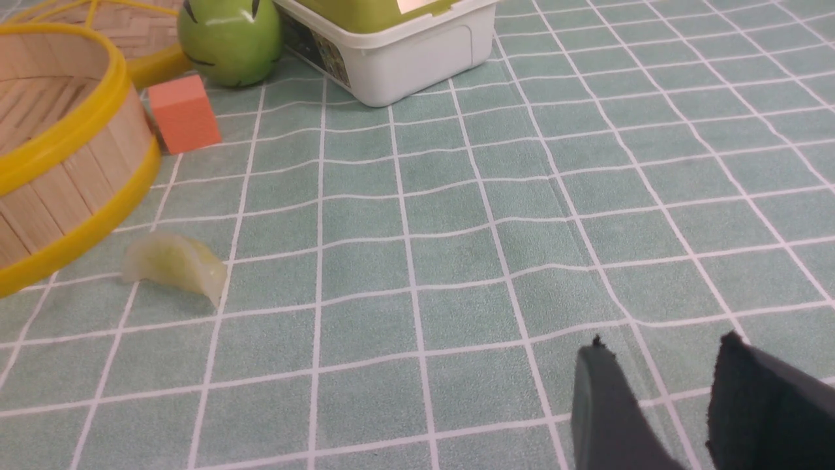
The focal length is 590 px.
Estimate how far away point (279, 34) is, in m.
0.454
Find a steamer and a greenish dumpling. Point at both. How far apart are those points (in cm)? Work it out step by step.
Steamer: at (71, 177), depth: about 32.1 cm
Greenish dumpling: at (177, 264), depth: about 30.1 cm
Offset across the image: about 8.0 cm
Depth offset = 32.1 - 30.1 = 2.0 cm
Straight-line distance = sqrt(offset across the image^2 + depth offset^2) = sqrt(8.0^2 + 2.0^2) = 8.2 cm
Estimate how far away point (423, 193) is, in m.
0.361
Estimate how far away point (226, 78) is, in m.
0.452
